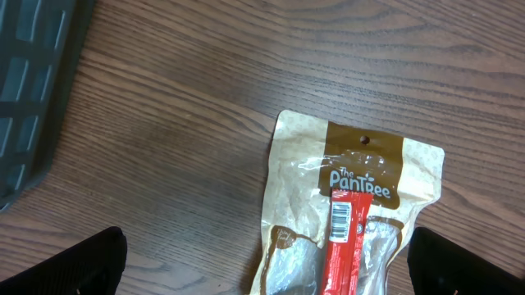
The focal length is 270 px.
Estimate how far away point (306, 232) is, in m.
0.227
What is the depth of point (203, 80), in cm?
22.7
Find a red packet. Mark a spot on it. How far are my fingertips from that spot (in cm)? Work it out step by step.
Where the fingertips would meet: pixel (260, 242), depth ≈ 9.5 cm
Red packet: pixel (350, 201), depth ≈ 21.3 cm
Ahead = object depth − fingertip depth = 21.3 − 9.5 = 11.8 cm
Right of the fingertips ≈ 7.1 cm
Down from the fingertips ≈ 1.0 cm
Distance = √(ahead² + right² + down²) = √(11.8² + 7.1² + 1.0²) = 13.8 cm
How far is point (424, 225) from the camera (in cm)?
25.0
